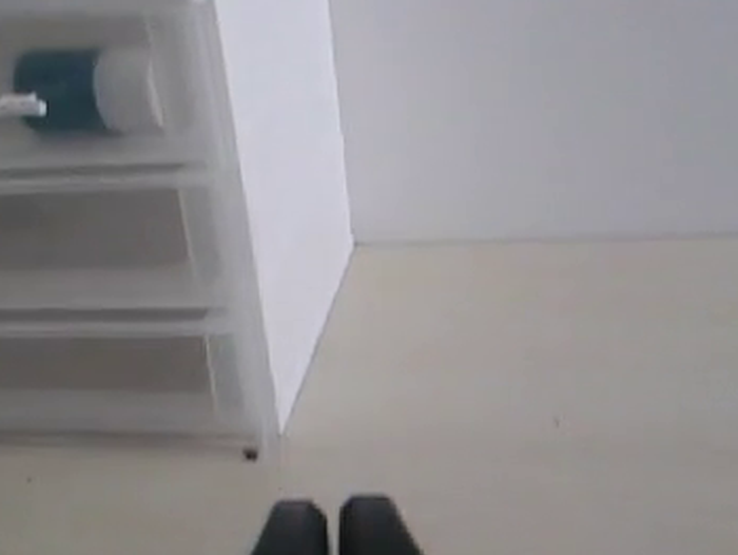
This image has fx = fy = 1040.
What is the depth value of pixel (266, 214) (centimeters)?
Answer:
49.0
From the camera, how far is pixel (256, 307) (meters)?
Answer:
0.476
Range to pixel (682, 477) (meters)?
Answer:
0.456
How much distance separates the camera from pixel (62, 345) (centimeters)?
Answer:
49.9
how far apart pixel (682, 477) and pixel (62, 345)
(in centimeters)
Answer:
29.3
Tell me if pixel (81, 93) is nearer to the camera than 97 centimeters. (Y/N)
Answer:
Y
